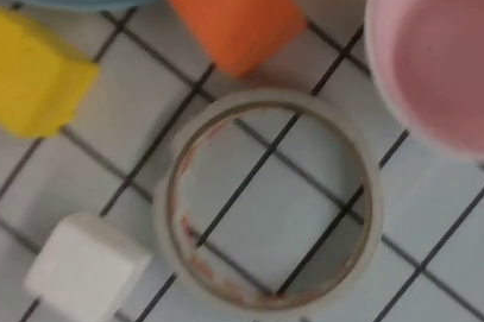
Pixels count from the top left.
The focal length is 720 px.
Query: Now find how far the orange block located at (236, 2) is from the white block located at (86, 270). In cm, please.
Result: 12.1
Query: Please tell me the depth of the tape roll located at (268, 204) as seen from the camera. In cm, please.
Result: 31.1
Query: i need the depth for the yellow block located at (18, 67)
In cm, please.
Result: 28.1
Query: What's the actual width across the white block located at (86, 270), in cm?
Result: 3.9
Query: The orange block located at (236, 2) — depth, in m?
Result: 0.274
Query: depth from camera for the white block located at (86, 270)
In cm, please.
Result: 29.3
